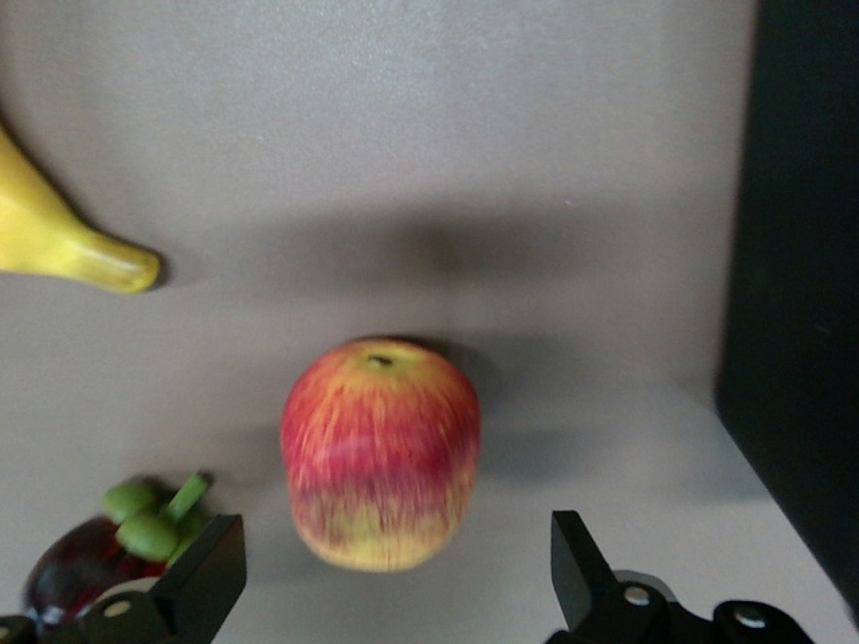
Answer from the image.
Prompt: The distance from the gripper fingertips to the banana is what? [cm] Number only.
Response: 14.7

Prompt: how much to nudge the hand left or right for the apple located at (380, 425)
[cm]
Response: left 0.5

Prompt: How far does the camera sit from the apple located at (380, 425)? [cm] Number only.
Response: 15.0

